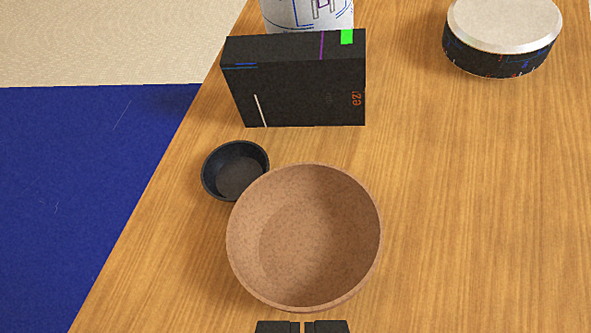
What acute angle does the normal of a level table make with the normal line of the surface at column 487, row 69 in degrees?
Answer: 90
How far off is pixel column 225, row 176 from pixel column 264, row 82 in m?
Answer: 0.08
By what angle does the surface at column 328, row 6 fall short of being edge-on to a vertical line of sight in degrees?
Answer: 0
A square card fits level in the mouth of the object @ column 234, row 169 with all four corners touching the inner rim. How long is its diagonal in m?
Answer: 0.05
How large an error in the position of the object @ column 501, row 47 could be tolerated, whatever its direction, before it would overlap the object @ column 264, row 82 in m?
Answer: 0.08
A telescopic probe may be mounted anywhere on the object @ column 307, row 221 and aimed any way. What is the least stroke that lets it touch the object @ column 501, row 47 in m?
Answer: 0.15
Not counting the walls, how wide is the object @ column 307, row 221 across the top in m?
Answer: 0.09
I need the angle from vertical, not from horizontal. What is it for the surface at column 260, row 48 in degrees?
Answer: 90
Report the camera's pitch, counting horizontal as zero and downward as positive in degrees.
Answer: 57
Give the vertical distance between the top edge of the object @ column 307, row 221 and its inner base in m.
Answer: 0.03
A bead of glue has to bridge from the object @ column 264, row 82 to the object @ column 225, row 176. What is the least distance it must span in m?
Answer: 0.02
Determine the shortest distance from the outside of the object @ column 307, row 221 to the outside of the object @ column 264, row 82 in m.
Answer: 0.06
